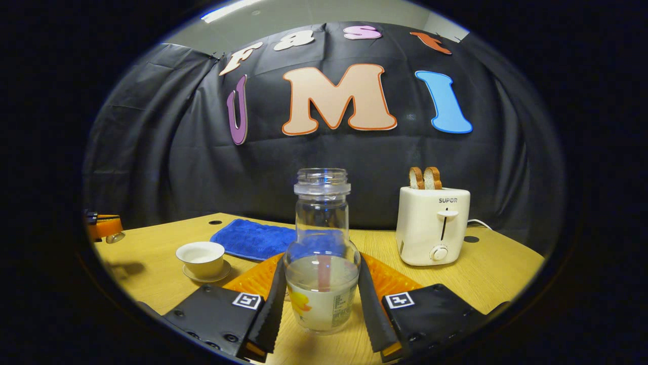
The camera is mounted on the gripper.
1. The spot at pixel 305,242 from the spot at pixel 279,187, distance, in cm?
49.0
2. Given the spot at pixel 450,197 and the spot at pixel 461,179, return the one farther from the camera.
spot at pixel 461,179
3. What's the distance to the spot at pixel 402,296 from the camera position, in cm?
6.1
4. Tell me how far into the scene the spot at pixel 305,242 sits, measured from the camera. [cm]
10.6
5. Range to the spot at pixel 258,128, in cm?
55.4
